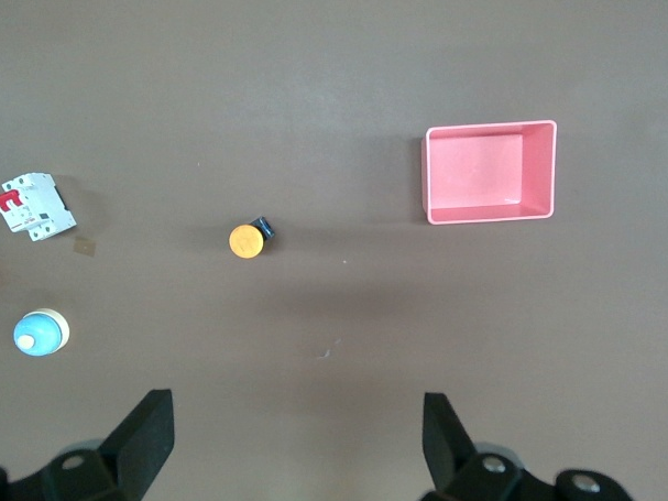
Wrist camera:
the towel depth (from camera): Not found
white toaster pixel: Not found
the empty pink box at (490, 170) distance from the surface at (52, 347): 637 mm
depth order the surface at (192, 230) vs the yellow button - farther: The surface at (192, 230)
